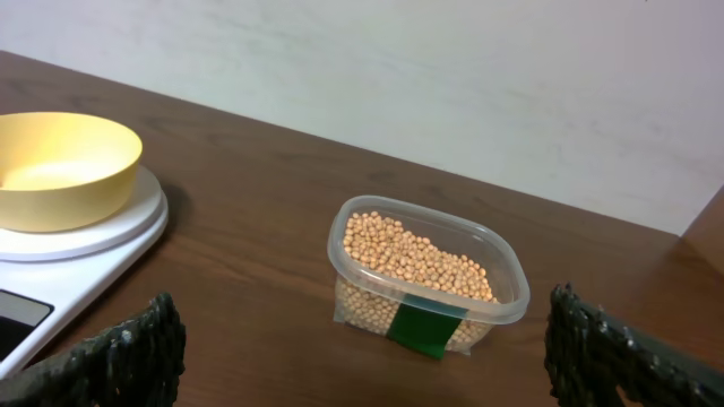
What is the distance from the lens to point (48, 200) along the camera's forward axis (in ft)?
0.782

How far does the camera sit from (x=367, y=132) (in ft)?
1.983

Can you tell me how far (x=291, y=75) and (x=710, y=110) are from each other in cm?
62.5

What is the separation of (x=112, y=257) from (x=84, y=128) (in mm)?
120

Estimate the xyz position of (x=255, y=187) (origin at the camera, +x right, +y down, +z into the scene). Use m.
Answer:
(-0.126, -0.018, 0.447)

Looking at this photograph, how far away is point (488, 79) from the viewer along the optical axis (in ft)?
1.784

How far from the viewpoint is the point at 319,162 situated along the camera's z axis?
540 mm

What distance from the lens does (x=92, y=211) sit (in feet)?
0.866

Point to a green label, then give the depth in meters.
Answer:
(421,326), 0.277 meters

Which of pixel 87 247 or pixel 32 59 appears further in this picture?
pixel 32 59

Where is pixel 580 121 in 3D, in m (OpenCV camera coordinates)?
(0.341, -0.123, 0.559)

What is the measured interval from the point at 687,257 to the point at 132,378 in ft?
2.303

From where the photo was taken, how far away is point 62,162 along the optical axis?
1.009 feet

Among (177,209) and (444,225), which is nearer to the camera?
(444,225)

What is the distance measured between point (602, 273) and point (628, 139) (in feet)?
0.809

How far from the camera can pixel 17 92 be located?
527 mm

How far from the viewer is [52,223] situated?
9.81 inches

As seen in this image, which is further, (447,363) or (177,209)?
(177,209)
